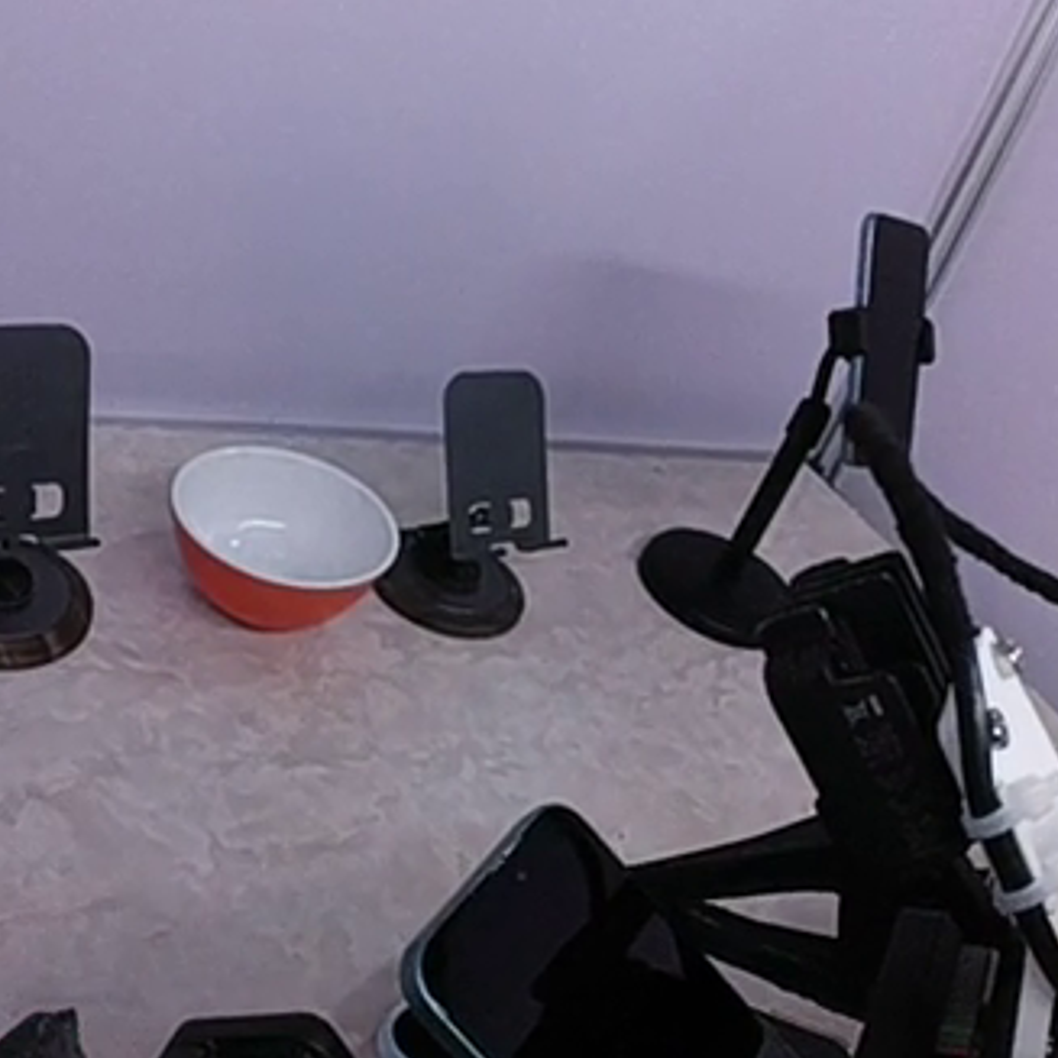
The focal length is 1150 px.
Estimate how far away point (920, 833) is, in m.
0.17
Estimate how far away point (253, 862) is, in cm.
44.0
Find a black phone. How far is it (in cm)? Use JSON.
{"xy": [551, 969], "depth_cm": 23.9}
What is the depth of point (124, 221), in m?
0.62
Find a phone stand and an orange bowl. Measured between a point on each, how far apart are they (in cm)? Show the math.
Phone stand: at (451, 580), depth ≈ 64.9 cm
Orange bowl: at (286, 538), depth ≈ 59.7 cm
Gap in the image plane ≈ 8.7 cm
Depth gap = 64.9 - 59.7 = 5.2 cm
Straight-line distance = √(gap in the image plane² + depth gap²) = √(8.7² + 5.2²) = 10.1 cm
